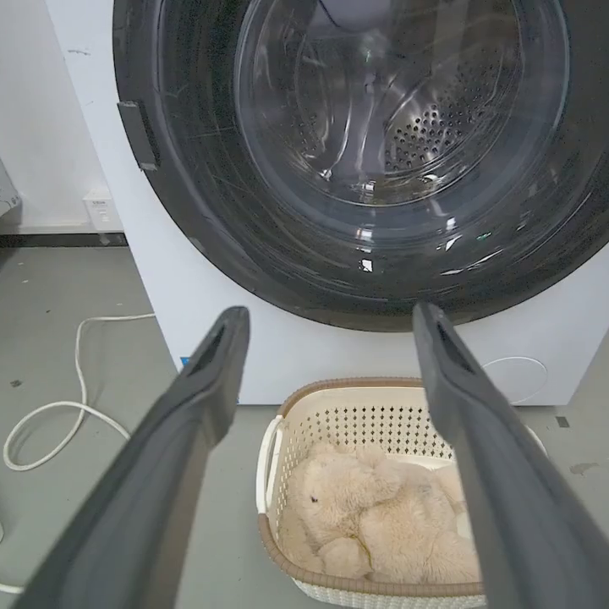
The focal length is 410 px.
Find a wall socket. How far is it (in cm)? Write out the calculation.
Pixel: (102, 212)
Edges: (94, 191), (109, 232)
Size in the image = √((109 - 94)² + (232 - 191)²) = 44 px
Physical size ≈ 11.0 cm
Depth = focal length · physical size / size in the image = 410 · 11.0 / 44 = 102.5 cm
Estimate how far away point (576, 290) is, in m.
0.506
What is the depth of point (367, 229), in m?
0.491
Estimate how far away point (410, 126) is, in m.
0.437
